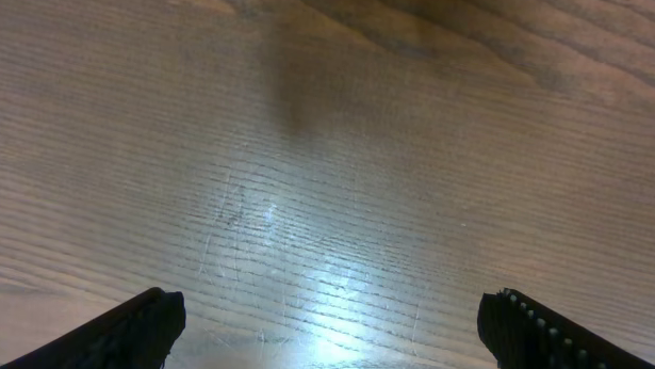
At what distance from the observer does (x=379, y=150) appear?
19.0cm

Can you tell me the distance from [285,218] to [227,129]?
0.06 metres

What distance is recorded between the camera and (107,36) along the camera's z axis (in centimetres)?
18.0

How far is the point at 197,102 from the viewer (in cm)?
18.6

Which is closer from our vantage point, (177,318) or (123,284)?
(177,318)

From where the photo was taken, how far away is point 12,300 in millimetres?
217

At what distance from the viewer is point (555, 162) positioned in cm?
19.0

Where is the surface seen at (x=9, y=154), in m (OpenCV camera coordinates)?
(-0.178, -0.017, 0.195)

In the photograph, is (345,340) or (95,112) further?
(345,340)

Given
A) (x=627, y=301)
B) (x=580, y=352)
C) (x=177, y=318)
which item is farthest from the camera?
(x=627, y=301)

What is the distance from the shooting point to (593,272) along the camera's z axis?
20.5 centimetres

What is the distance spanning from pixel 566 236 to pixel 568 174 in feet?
0.12

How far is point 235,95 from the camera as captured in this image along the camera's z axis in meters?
0.18

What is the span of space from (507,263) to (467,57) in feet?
0.40

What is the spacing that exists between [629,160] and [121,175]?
11.27 inches

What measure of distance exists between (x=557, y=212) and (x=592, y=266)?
1.71 inches

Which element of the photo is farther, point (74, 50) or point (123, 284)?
point (123, 284)

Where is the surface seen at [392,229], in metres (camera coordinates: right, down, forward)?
(0.038, 0.026, 0.201)

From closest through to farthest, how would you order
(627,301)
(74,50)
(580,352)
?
(580,352)
(74,50)
(627,301)

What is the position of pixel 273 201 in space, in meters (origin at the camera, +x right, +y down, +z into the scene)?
(-0.031, 0.009, 0.198)

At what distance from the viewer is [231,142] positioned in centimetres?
19.1

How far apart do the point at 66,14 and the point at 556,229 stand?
29.1cm

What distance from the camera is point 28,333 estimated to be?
0.730ft
